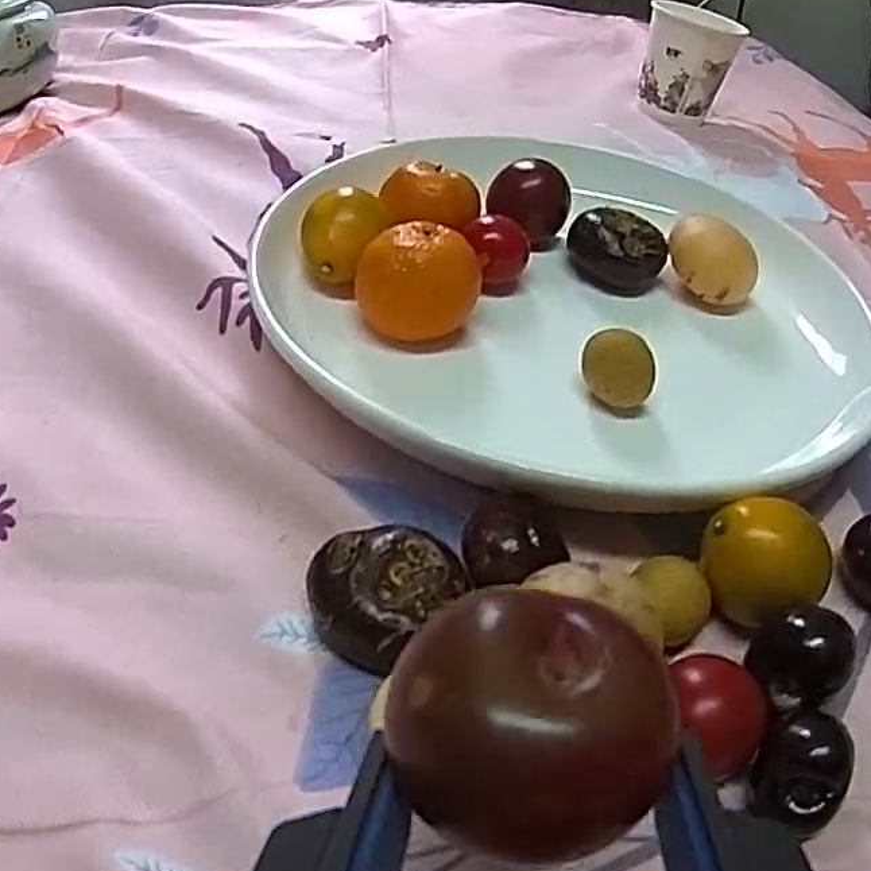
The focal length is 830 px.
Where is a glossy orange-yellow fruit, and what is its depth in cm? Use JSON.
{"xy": [421, 277], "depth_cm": 27.9}
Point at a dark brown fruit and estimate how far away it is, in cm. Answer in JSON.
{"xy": [533, 715], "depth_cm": 9.7}
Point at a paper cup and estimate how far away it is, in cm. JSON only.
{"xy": [691, 57], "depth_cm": 49.3}
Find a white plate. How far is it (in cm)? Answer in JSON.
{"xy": [773, 391], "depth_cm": 32.0}
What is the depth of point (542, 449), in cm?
27.3
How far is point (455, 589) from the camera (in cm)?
21.2
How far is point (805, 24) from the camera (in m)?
1.156
